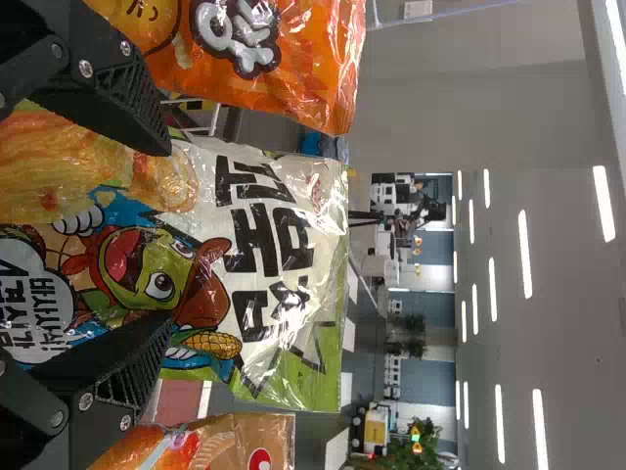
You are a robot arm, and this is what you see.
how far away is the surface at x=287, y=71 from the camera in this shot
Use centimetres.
About 23.5 centimetres.
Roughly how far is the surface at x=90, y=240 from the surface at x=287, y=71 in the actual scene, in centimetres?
About 14.6 centimetres.
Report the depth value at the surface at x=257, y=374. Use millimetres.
About 198 millimetres.
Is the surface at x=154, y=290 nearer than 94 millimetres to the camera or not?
Nope.
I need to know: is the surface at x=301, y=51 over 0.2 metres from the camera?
Yep.
